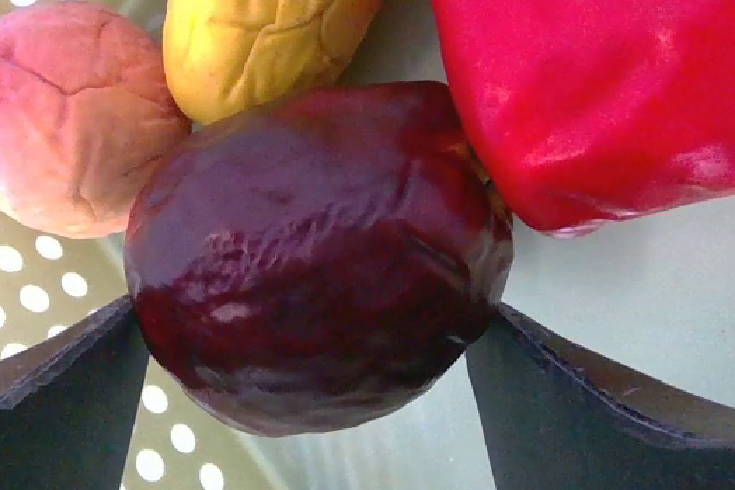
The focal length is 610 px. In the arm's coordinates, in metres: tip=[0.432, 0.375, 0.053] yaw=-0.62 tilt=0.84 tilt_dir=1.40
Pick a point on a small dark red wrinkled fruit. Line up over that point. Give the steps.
Small dark red wrinkled fruit: at (319, 230)
Going straight down, the gripper lands at: (306, 309)
Error right in the image ≈ 0.023 m
Error up in the image ≈ 0.026 m
Image right, in the arm's axes = (cos(yaw), sin(yaw)) = (cos(-0.62), sin(-0.62)) = (0.814, -0.581)
Image up, in the arm's axes = (-sin(yaw), cos(yaw)) = (0.581, 0.814)
Move = error right × image right + error up × image up = 0.023 × (0.814, -0.581) + 0.026 × (0.581, 0.814) = (0.034, 0.008) m
Goal = tip + move = (0.432, 0.375) + (0.034, 0.008) = (0.466, 0.383) m
Length of the move = √(0.034² + 0.008²) = 0.035 m
Lined up before the move (within 0.02 m)? 0.035 ≥ 0.02, so no
